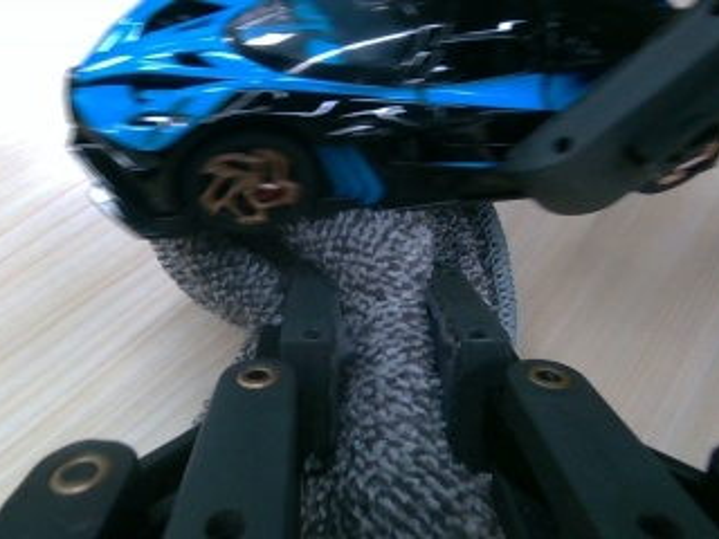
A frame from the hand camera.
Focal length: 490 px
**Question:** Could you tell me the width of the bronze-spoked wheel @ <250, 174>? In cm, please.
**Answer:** Edge to edge, the bronze-spoked wheel @ <250, 174> spans 2.3 cm.

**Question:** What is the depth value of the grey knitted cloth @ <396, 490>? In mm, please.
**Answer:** The grey knitted cloth @ <396, 490> lies at roughly 72 mm from the camera.

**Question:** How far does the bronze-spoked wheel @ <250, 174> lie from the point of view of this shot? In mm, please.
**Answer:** The range from the camera to the bronze-spoked wheel @ <250, 174> is 86 mm.

